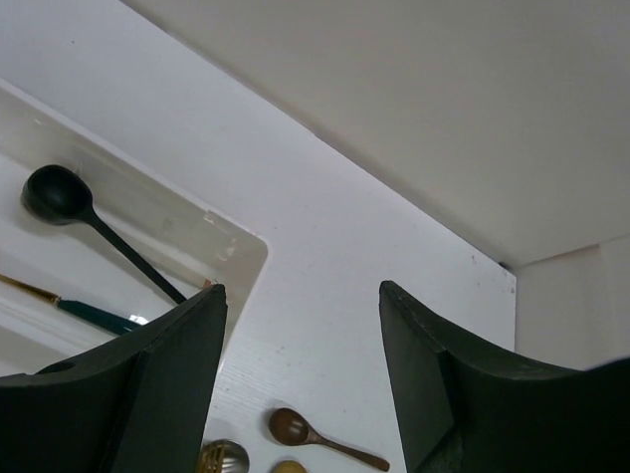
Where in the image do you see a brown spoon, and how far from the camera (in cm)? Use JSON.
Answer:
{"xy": [295, 428], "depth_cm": 38.0}

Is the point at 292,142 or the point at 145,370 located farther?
the point at 292,142

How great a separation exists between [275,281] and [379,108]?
0.819 feet

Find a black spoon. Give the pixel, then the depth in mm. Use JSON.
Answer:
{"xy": [56, 192], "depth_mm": 314}

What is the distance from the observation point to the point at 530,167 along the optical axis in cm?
50.2

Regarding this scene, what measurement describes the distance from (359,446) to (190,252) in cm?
27.9

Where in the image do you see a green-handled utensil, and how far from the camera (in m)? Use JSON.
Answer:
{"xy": [96, 319], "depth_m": 0.332}

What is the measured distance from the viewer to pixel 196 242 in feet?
1.246

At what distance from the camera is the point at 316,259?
1.591 feet

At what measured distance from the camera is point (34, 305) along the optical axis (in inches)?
12.58

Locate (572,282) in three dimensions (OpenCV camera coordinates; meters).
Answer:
(0.399, 0.071, 0.600)

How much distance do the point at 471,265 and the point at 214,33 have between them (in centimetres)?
50.1

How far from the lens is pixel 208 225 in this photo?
1.146 feet

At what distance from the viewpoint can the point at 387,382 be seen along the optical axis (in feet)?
1.562

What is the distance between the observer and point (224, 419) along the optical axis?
1.205ft

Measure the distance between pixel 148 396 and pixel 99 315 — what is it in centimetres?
29.8

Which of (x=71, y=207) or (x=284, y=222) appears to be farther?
(x=284, y=222)

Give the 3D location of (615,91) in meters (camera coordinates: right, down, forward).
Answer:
(0.300, -0.145, 0.389)

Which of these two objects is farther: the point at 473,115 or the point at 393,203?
the point at 393,203

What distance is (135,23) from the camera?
1.531 feet
